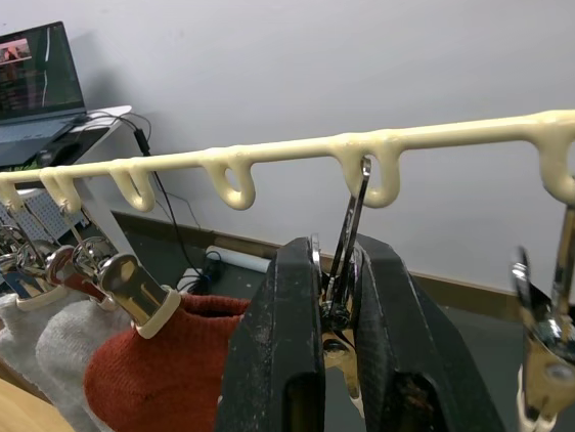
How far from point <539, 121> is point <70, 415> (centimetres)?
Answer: 21
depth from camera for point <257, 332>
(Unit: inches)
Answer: 3
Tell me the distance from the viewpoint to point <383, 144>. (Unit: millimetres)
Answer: 80
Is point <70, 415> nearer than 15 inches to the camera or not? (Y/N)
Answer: Y
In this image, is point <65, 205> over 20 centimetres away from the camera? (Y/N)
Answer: N
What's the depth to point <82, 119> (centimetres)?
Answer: 105
